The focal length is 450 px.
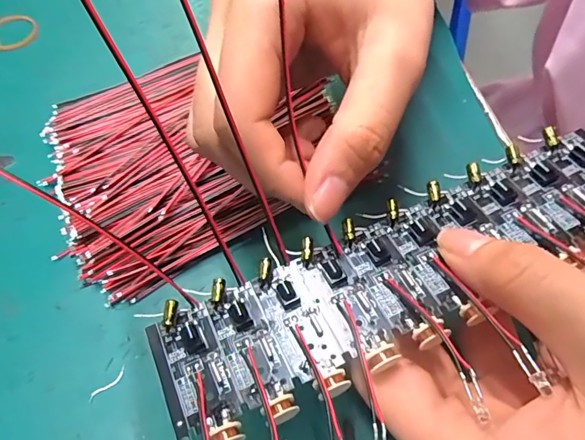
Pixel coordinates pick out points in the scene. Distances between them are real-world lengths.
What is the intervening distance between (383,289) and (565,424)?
55mm

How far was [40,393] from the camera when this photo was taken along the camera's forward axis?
17.2 cm

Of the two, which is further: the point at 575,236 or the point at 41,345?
the point at 41,345

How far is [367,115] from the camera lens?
135 millimetres

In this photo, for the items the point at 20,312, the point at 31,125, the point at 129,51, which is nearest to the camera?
the point at 20,312

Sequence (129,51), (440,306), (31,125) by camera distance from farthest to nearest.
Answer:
(129,51) → (31,125) → (440,306)

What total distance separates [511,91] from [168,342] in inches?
14.21

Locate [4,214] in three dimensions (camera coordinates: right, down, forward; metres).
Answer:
(-0.141, -0.003, 0.217)

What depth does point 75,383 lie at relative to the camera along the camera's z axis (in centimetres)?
17.4

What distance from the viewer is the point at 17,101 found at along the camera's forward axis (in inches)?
9.88

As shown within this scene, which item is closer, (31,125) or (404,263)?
(404,263)

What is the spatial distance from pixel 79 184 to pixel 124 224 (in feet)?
0.10

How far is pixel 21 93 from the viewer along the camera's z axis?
255 millimetres

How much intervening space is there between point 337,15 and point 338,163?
0.04 meters

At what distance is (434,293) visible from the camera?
136 millimetres

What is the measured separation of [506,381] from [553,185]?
2.60 inches

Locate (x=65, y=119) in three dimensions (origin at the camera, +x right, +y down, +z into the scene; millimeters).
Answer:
(-122, -54, 241)

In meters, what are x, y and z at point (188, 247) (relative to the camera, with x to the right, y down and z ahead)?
(-0.046, 0.012, 0.198)

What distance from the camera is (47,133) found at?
232 mm

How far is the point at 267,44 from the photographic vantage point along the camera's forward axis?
12.9 cm

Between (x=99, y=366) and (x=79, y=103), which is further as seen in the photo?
(x=79, y=103)

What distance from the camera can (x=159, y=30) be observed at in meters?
0.28

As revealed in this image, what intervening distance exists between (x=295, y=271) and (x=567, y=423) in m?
0.08
